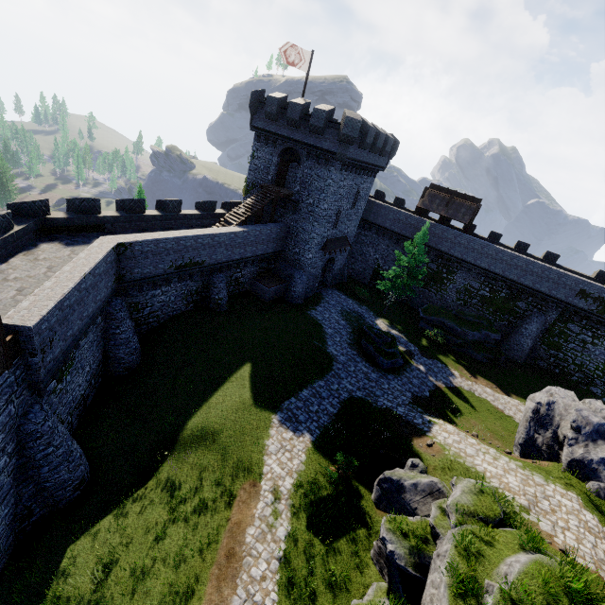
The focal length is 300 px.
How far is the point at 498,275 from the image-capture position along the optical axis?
109 ft

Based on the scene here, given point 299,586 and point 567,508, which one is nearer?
point 299,586

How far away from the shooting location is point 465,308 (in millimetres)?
36250

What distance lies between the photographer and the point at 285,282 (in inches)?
1226

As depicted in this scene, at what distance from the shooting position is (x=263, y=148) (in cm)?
2952

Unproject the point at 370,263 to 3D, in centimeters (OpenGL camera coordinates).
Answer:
(924, 537, -4138)

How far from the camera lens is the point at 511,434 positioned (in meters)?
22.0

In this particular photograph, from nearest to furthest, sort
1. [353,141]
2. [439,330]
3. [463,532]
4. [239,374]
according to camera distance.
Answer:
[463,532] → [239,374] → [353,141] → [439,330]

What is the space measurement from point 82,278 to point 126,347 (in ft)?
24.4

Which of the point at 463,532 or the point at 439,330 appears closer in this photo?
the point at 463,532

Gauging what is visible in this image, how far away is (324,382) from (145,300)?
1376 cm

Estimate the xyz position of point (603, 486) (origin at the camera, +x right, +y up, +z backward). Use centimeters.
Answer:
(1400, -855, -1406)

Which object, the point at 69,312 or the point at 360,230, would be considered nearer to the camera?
the point at 69,312

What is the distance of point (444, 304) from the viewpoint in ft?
123

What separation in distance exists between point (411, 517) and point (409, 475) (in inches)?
73.0

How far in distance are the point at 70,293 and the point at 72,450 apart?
682cm

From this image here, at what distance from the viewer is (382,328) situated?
31094 millimetres

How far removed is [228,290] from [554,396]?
80.9 feet

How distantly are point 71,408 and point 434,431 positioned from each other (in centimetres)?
1967

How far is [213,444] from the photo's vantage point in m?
16.3

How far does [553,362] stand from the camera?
32.8 metres

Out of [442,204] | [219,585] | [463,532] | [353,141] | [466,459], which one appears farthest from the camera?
[442,204]

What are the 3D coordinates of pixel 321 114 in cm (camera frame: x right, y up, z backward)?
(157, 1520, -2450)
